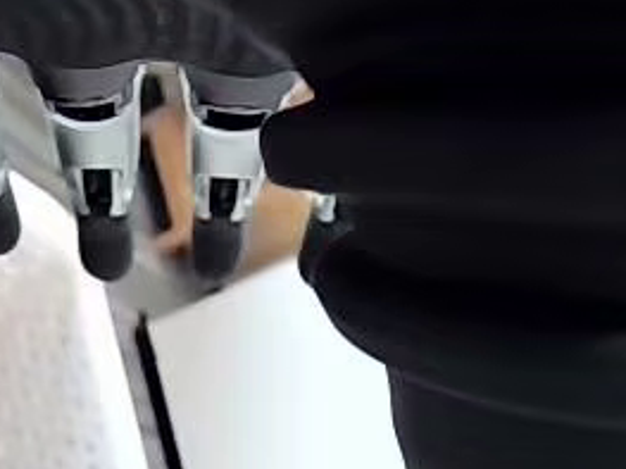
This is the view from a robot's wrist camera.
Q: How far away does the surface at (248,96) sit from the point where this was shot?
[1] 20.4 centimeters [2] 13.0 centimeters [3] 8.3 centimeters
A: 2
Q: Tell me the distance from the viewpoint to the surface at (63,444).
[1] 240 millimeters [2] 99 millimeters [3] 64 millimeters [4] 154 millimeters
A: 1
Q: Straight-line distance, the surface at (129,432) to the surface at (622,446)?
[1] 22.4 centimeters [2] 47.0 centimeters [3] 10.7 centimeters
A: 1
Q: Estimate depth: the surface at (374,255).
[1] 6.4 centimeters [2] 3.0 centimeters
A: 1
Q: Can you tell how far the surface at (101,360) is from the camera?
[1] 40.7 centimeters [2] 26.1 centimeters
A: 2
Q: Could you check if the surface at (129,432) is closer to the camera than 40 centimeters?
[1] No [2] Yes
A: 2
